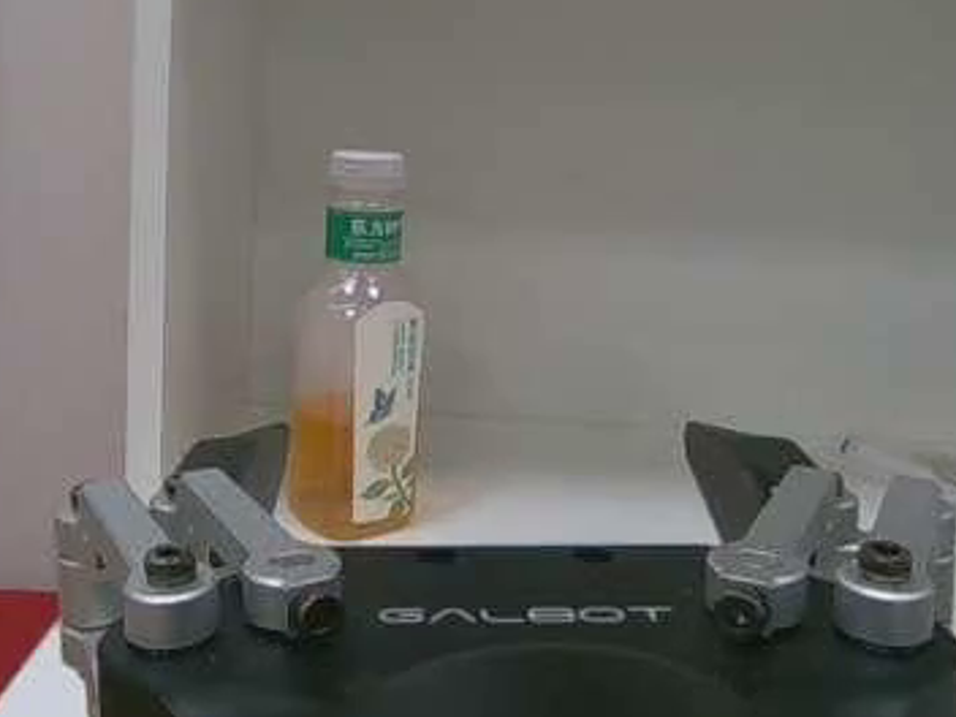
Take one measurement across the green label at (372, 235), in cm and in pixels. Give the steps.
Physical size ≈ 3.7 cm
Edge pixels: (326, 234), (399, 237)
Size in the image = sqrt((399 - 326)^2 + (237 - 234)^2) = 73 px
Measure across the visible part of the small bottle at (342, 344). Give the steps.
Physical size ≈ 6.4 cm
Edge pixels: (296, 341), (420, 349)
Size in the image = sqrt((420 - 296)^2 + (349 - 341)^2) = 124 px
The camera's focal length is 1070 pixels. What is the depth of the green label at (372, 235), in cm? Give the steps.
Depth = focal length * physical size / size in the image = 1070 * 3.7 / 73 = 54.2 cm
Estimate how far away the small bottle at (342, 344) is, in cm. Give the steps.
Depth = focal length * physical size / size in the image = 1070 * 6.4 / 124 = 55.2 cm
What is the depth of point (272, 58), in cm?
74.6
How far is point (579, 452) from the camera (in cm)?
71.4
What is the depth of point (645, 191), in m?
0.75
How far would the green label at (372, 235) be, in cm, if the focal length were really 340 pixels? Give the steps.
Depth = focal length * physical size / size in the image = 340 * 3.7 / 73 = 17.2 cm
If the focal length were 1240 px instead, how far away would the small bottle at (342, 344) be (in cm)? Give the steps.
Depth = focal length * physical size / size in the image = 1240 * 6.4 / 124 = 64.0 cm
